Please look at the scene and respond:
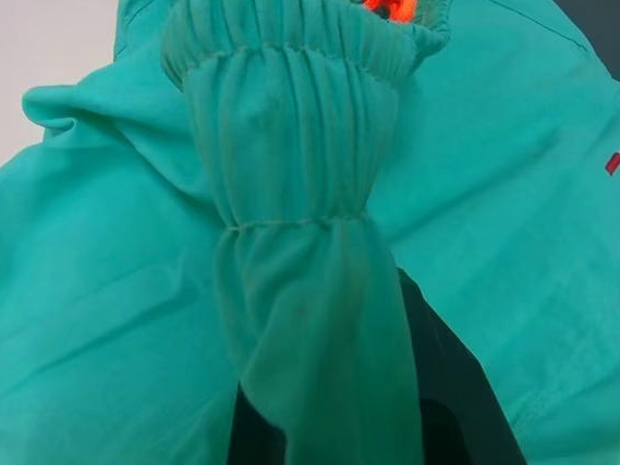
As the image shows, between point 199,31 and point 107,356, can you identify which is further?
point 107,356

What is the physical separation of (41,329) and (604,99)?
204mm

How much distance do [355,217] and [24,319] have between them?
0.115 metres

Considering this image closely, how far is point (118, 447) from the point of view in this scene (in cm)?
11.4

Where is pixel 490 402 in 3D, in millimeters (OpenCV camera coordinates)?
(26, 25, 61)

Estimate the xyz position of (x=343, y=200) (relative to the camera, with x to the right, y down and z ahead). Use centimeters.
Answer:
(0.5, -0.5, 6.7)

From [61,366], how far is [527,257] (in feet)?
0.474

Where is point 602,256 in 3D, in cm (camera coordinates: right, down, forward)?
(9.4, 0.8, 13.8)

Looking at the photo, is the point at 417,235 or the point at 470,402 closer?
the point at 470,402

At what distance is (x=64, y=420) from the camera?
11.6 cm

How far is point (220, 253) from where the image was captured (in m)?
0.067

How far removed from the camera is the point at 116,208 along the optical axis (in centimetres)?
13.6

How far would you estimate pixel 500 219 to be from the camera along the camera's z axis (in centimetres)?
13.6

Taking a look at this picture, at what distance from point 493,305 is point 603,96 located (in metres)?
0.092

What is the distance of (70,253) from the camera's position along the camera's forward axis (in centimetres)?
13.3

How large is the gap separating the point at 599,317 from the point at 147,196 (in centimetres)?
14.7

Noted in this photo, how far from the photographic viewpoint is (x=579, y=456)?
4.85 inches

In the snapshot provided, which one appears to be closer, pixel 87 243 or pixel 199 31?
pixel 199 31

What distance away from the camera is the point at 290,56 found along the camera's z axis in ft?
0.212

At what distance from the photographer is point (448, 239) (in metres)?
0.134
